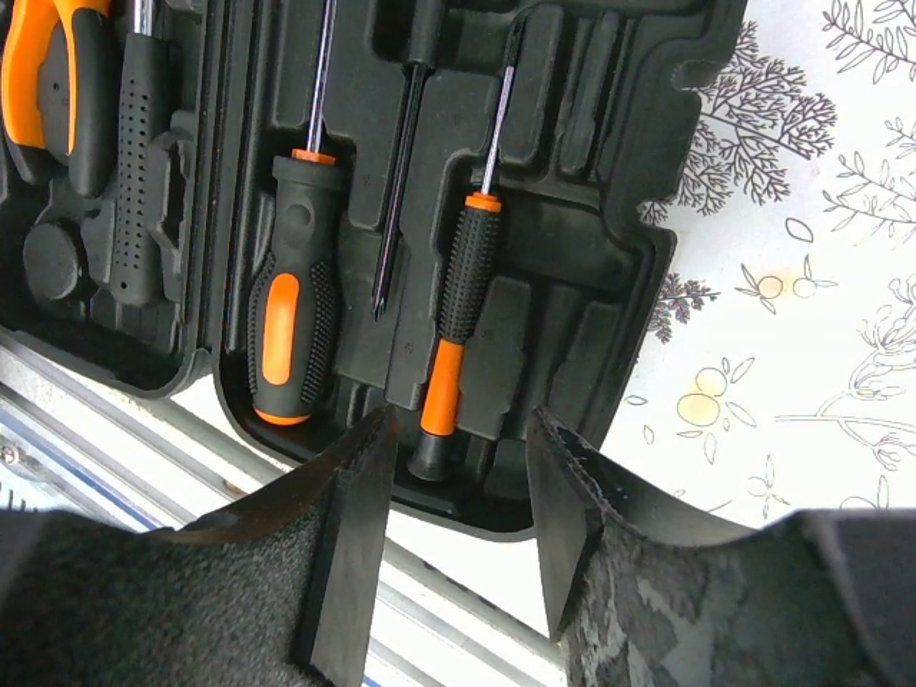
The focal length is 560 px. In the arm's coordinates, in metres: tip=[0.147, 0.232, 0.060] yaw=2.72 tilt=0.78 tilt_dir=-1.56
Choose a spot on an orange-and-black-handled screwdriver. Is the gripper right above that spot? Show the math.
Orange-and-black-handled screwdriver: at (473, 261)
Spot straight below the gripper: (495, 395)
Error right in the image ≈ -0.007 m
Error up in the image ≈ 0.041 m
Image right, in the arm's axes = (cos(yaw), sin(yaw)) = (cos(2.72), sin(2.72)) = (-0.912, 0.409)
Image up, in the arm's axes = (-sin(yaw), cos(yaw)) = (-0.409, -0.912)
Move = error right · image right + error up · image up = -0.007 · (-0.912, 0.409) + 0.041 · (-0.409, -0.912) = (-0.010, -0.040) m
New position = tip + move = (0.147, 0.232) + (-0.010, -0.040) = (0.137, 0.192) m
Distance to move = √((-0.010)² + (-0.040)²) = 0.041 m
Lined up (within 0.02 m)? 0.041 ≥ 0.02, so no
